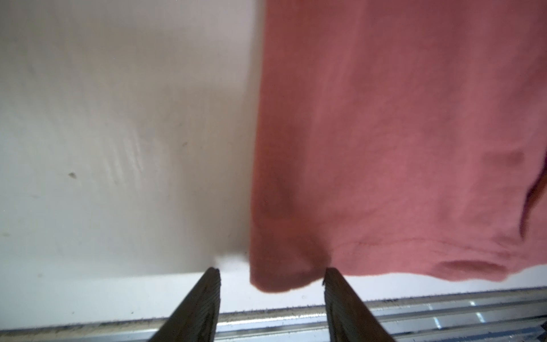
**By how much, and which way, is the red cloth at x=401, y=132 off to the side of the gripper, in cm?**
right: 4.9 centimetres

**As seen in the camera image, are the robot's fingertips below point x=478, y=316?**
no

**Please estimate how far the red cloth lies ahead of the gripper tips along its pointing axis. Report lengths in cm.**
0.9 centimetres

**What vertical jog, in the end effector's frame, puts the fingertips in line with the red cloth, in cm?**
up: 6.7 centimetres

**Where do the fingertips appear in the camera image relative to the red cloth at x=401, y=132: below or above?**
below

